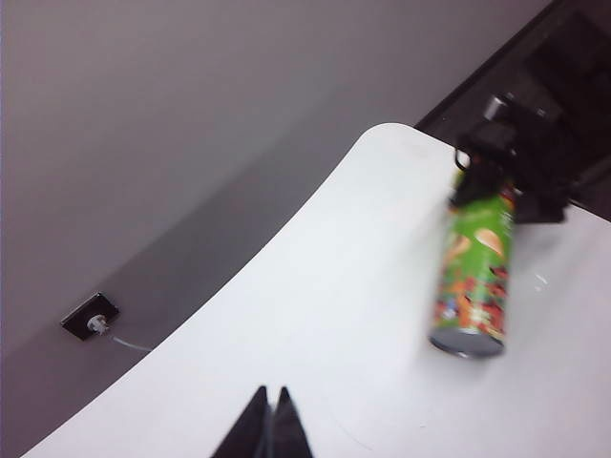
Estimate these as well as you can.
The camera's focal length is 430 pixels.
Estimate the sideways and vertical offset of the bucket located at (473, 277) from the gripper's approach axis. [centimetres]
The alignment correction needed for the bucket located at (473, 277) in the tool frame is 15.8 cm to the right and 16.1 cm down.

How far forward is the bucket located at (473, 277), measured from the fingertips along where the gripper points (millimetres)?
277 mm or so.

